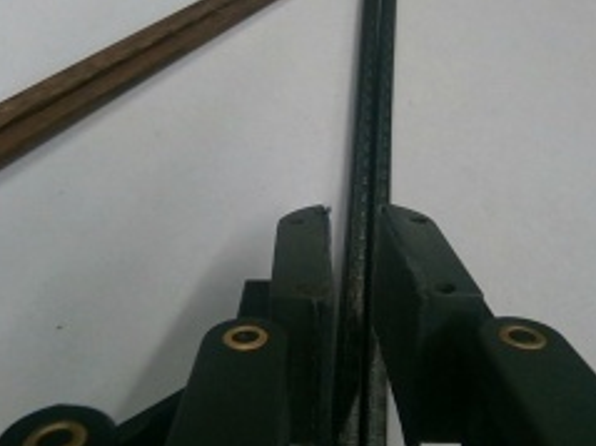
**Question:** Need depth of the black chopsticks located at (x=367, y=143) from the camera. Roughly is fine. Don't use digits.
**Answer:** Fourteen centimetres

**Question:** Work out how far the black chopsticks located at (x=367, y=143) is from the brown chopsticks located at (x=83, y=93). Roughly is fine. Don't use digits.
**Answer:** Seven centimetres

**Question:** Depth to the brown chopsticks located at (x=83, y=93), please. Roughly is fine. Don't use digits.
**Answer:** Fourteen centimetres

**Question:** Give the 3D distance separating pixel (x=93, y=178) and pixel (x=410, y=71). Roughly is fine. Don't use digits.
**Answer:** Nine centimetres

**Question:** Need depth of pixel (x=410, y=71) from the camera. Roughly is fine. Don't use digits.
**Answer:** Sixteen centimetres

**Question:** Camera distance of pixel (x=16, y=38)? Roughly is fine. Don't use digits.
**Answer:** Fourteen centimetres

**Question:** So how far is pixel (x=263, y=180) from pixel (x=105, y=16)? Roughly is fine. Don't use digits.
**Answer:** Seven centimetres

